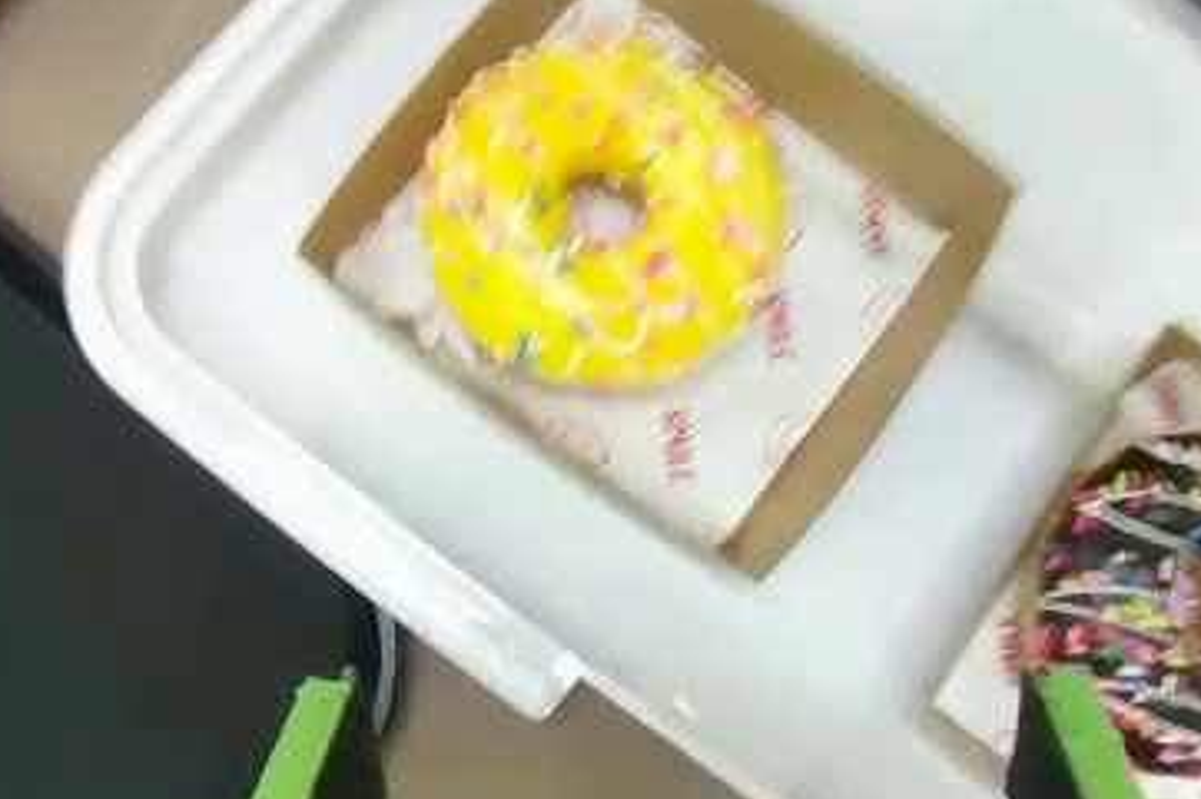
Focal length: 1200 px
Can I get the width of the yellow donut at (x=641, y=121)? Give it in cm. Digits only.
9.2
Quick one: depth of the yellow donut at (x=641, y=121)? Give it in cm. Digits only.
29.9
